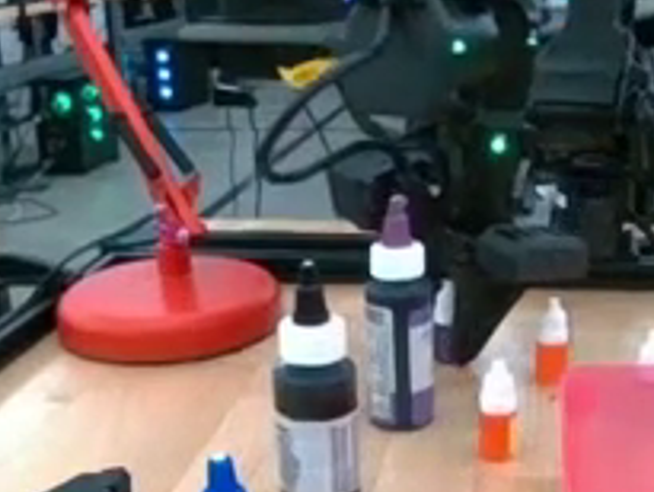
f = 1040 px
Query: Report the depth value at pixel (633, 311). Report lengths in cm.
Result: 68.8cm
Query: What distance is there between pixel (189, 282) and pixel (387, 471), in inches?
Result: 10.2in
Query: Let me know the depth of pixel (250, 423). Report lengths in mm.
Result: 560mm
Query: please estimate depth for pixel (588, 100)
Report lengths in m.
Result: 0.691m
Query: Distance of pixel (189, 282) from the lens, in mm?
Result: 711mm
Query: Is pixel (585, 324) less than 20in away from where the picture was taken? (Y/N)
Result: N
